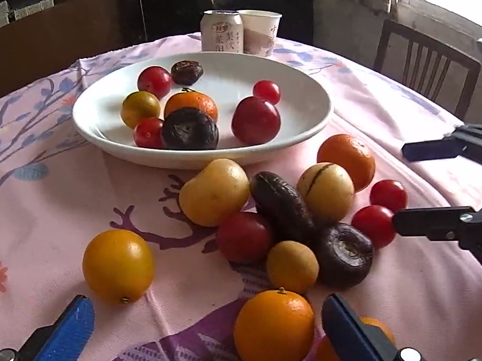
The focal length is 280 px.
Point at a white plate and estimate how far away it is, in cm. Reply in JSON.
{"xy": [313, 103], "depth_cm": 25.4}
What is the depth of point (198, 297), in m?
0.14
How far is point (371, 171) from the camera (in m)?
0.18
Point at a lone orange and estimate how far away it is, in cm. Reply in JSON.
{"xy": [117, 265], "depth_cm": 12.4}
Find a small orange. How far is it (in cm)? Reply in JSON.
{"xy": [274, 329], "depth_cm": 10.3}
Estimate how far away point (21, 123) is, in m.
0.30
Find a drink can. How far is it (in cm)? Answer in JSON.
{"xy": [221, 32], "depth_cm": 33.7}
